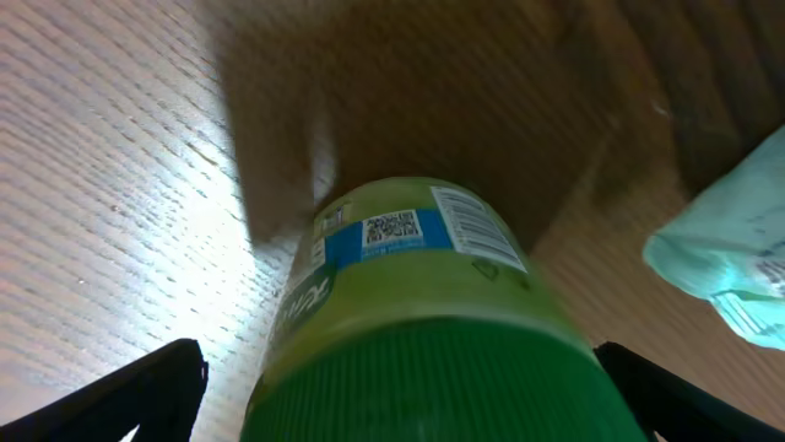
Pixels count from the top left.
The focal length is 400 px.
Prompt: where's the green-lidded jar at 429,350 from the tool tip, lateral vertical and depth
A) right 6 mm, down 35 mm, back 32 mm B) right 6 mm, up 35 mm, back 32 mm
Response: B) right 6 mm, up 35 mm, back 32 mm

